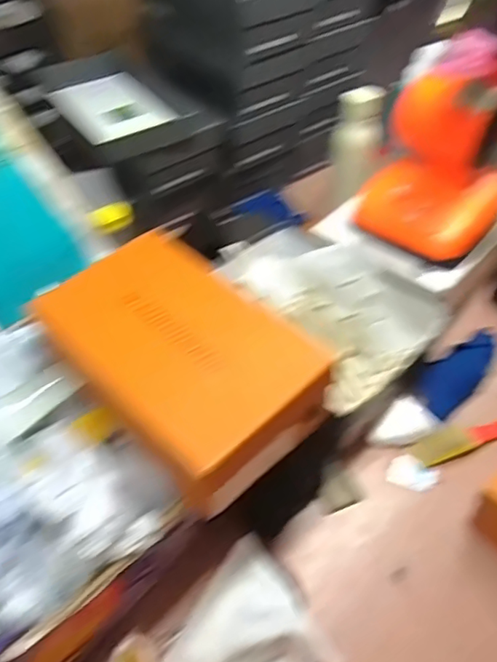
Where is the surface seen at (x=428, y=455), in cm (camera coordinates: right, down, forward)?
(23.4, 16.1, 72.1)

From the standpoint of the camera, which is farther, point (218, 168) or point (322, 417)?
point (218, 168)

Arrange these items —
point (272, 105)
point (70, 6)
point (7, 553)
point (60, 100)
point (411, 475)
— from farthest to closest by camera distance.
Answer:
point (70, 6)
point (272, 105)
point (60, 100)
point (411, 475)
point (7, 553)

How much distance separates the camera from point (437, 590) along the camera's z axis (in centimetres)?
60.3

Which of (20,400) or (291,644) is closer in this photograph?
(291,644)

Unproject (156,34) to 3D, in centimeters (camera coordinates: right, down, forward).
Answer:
(-15.9, -50.9, 95.7)

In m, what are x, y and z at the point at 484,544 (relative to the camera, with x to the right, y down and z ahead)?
(0.267, 0.241, 0.627)

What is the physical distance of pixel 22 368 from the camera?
2.027ft

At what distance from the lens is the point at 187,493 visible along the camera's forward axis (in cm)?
51.2

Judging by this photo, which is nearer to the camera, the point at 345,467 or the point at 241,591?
the point at 241,591

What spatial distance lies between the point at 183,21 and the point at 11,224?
0.50 metres

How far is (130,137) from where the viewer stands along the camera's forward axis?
0.87 metres

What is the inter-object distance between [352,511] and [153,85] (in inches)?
31.29

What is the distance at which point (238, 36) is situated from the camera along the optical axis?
0.86m

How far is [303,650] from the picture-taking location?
53.7 cm

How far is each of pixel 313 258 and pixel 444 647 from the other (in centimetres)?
53.5

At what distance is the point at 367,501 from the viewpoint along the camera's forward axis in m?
0.67

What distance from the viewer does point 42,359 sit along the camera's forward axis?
62.9cm

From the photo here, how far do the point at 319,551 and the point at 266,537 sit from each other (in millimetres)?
64

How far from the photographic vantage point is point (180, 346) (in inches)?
21.63

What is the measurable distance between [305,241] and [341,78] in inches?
16.92

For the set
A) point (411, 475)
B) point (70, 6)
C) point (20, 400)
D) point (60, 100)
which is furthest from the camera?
point (70, 6)

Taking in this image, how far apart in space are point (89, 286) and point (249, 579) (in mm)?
340
